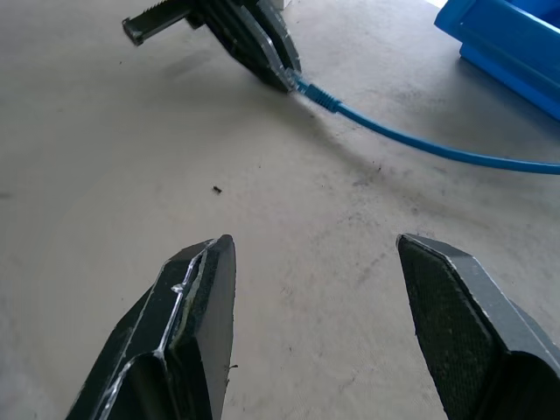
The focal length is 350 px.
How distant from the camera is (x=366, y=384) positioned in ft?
0.408

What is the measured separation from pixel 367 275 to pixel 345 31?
19.1cm

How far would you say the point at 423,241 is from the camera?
9.0cm

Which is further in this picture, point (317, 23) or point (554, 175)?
point (317, 23)

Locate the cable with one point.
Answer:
[412, 139]

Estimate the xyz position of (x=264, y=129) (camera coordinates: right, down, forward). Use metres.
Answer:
(-0.006, -0.045, 0.193)

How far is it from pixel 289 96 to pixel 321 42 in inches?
2.54

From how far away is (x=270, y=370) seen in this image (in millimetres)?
125

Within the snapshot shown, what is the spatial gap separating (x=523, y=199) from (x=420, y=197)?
2.06 inches

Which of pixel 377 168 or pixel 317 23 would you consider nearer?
pixel 377 168

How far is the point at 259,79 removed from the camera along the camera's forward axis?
0.215 meters

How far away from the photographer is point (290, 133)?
0.192 m

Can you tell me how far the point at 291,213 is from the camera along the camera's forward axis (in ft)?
0.537

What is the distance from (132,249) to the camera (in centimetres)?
15.3

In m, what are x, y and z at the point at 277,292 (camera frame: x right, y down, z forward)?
(0.001, 0.034, 0.142)

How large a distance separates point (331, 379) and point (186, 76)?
0.607 feet

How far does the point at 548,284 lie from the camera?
14.7 cm

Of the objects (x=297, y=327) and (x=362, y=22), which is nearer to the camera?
(x=297, y=327)
